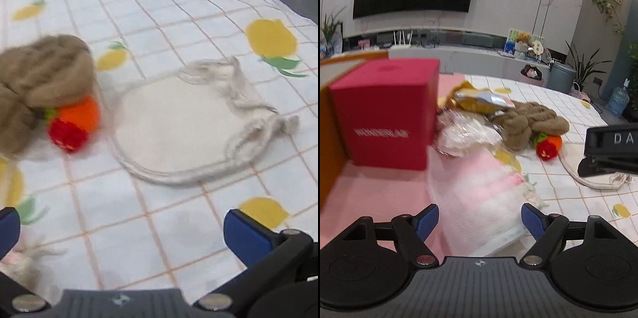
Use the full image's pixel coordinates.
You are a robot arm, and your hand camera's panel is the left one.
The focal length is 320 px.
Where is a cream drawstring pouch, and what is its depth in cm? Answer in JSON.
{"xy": [180, 134], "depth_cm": 26.9}
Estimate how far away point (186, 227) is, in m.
0.219
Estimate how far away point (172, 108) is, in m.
0.288
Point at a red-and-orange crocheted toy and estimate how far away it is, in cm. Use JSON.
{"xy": [74, 125], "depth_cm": 25.2}
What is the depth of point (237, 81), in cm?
28.2
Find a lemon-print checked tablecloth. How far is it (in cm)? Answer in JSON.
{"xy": [214, 20], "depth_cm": 37.9}
